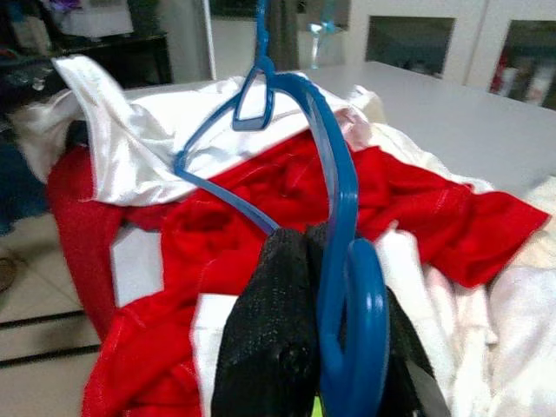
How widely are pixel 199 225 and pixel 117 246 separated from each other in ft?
0.280

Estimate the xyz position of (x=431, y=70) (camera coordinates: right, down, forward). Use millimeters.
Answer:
(463, -403, 1038)

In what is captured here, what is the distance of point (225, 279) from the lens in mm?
198

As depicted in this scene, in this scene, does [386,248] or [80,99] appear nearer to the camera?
[386,248]

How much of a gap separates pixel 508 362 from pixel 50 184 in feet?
1.332

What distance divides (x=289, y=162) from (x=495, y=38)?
91.8 centimetres

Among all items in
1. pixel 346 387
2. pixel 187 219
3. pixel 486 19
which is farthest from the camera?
pixel 486 19

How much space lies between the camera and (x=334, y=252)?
6.7 centimetres

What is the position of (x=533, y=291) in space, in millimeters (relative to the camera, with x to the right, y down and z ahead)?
(142, 48, 192)

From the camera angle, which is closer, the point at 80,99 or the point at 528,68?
the point at 80,99

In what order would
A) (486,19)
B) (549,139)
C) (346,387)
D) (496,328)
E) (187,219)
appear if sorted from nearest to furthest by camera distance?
1. (346,387)
2. (496,328)
3. (187,219)
4. (549,139)
5. (486,19)

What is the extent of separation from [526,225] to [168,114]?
0.353 metres

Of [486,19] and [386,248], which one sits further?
[486,19]

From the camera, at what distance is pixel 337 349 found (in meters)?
0.060

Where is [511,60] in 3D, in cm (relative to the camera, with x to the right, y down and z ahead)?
(62.9, -38.9, 92.9)

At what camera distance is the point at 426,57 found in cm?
102.7

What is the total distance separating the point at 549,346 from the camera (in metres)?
0.169

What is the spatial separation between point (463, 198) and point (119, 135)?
30.5 centimetres

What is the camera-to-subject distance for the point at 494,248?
22.7 cm

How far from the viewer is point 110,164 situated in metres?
0.318

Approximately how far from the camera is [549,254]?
23.6cm

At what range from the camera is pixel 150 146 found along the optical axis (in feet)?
1.144

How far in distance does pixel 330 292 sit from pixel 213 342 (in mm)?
116
